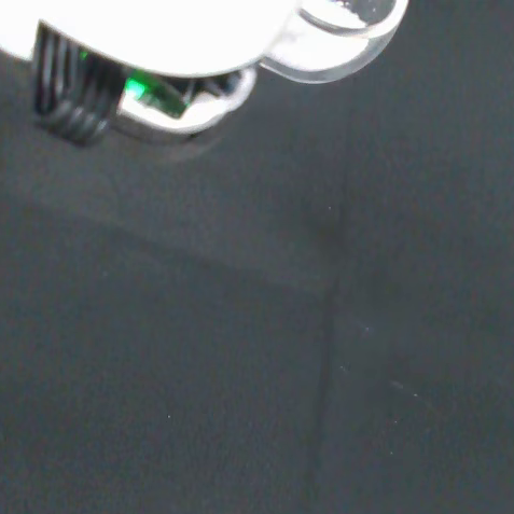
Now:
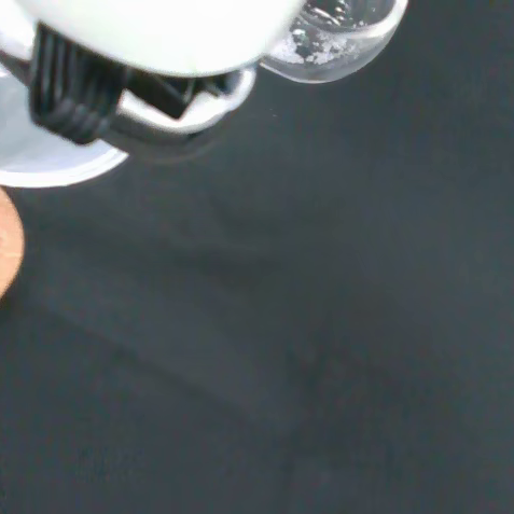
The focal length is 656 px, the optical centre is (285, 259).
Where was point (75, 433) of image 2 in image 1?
[83, 322]
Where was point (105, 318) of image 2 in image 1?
[89, 198]
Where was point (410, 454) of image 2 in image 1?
[454, 291]
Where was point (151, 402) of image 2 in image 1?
[160, 279]
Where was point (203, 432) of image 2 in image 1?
[223, 302]
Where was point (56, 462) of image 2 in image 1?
[69, 355]
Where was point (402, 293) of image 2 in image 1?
[420, 124]
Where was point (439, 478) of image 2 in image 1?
[489, 311]
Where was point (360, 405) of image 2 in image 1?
[391, 250]
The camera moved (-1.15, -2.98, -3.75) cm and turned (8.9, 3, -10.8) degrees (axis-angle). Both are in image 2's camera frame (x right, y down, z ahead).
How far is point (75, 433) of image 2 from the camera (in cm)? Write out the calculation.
Same point in image 1: (83, 322)
Lens distortion: small
Corrected for the turn = (83, 322) rotated by (-8.9, -3, 10.8) degrees = (21, 384)
Shift in x = 21 - 75 = -54 px
Pixels from centre = 21 - 285 = -264 px
Depth = (focal length * move right - pixels from centre * move ahead) / shift = (656 * (-1.15) - (-264) * (-3.75)) / (-54) = (-754.4 - 990) / (-54) = -1744.4 / (-54) = 32.3 cm
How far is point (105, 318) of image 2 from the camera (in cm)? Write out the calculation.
Same point in image 1: (89, 198)
Lens distortion: small
Corrected for the turn = (89, 198) rotated by (-8.9, -3, 10.8) degrees = (58, 260)
Shift in y = 260 - 318 = -58 px
Pixels from centre = 260 - 259 = 1 px
Depth = (focal length * move down - pixels from centre * move ahead) / shift = (656 * (-2.98) - 1 * (-3.75)) / (-58) = (-1954.88 - (-3.75)) / (-58) = -1951.13 / (-58) = 33.6 cm
